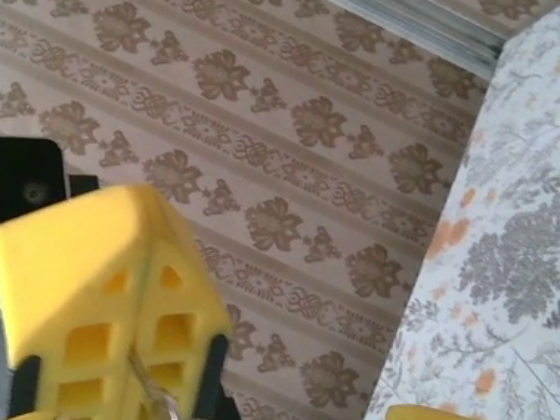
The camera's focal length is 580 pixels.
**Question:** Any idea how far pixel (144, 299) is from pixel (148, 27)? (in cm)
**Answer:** About 65.1 centimetres apart.

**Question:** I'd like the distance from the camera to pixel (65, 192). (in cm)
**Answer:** I'd estimate 20.0 centimetres.

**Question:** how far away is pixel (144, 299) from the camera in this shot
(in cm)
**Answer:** It's 11.5 centimetres away.

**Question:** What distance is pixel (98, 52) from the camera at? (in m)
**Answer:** Approximately 0.685 metres.

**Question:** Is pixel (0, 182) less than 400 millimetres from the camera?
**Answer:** Yes

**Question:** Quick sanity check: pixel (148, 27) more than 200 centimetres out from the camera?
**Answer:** No

